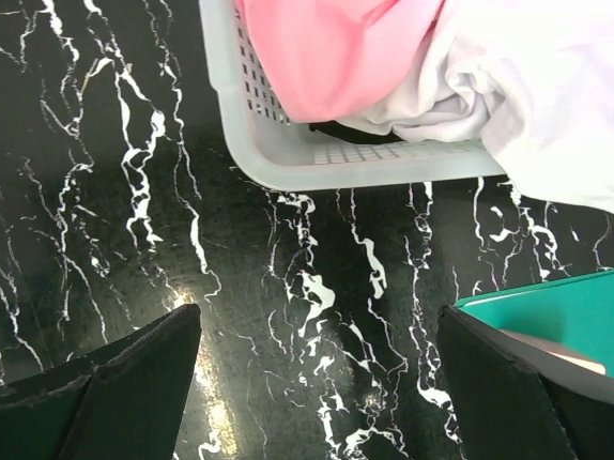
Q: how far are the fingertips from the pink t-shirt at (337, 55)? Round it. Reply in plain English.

Right now, the pink t-shirt at (337, 55) is 19 centimetres from the gripper tips.

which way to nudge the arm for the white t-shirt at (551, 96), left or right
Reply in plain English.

Aligning the TCP with the white t-shirt at (551, 96) requires a shift to the right.

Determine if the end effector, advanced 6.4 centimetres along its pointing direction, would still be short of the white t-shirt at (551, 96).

Yes.

